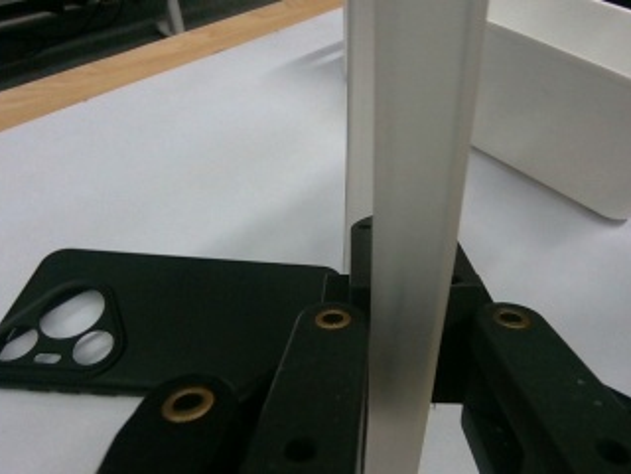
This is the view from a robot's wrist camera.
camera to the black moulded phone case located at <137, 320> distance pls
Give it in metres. 0.219 metres
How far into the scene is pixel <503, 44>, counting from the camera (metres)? 0.256 metres
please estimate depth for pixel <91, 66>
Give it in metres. 0.443 metres
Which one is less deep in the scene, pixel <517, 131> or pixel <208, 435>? pixel <208, 435>
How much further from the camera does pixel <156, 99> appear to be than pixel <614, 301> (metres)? 0.133 metres
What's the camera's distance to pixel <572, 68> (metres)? 0.233 metres
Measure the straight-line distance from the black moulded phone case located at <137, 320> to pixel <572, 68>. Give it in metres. 0.274 metres
